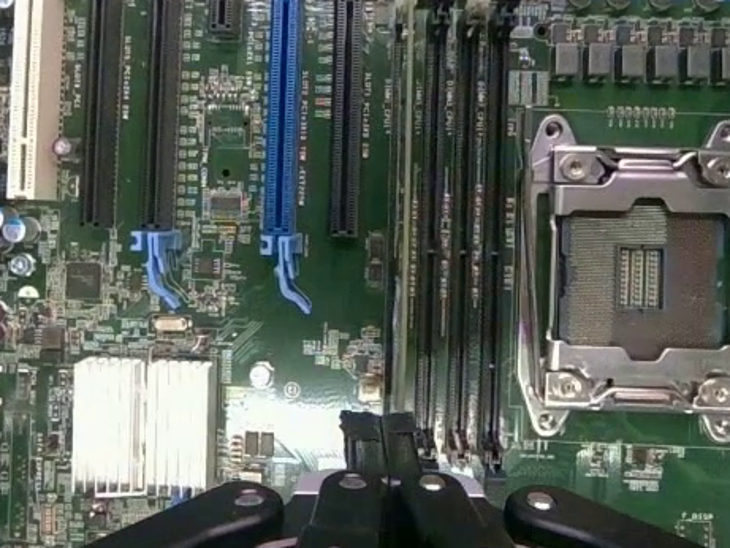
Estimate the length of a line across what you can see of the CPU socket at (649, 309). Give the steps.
Real size ≈ 8.3 cm
Edge pixels: (647, 410), (654, 147)
Size in pixels = √((654 - 647)² + (410 - 147)²) = 263 px
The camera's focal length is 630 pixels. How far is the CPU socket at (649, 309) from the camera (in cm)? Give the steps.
Distance from the camera = focal length · real size / size in pixels = 630 · 8.3 / 263 = 19.9 cm
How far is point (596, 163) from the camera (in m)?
0.200
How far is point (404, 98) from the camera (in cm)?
20.4
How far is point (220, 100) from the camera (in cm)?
20.8
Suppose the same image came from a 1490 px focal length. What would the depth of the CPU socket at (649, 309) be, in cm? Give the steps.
Distance from the camera = focal length · real size / size in pixels = 1490 · 8.3 / 263 = 47.0 cm
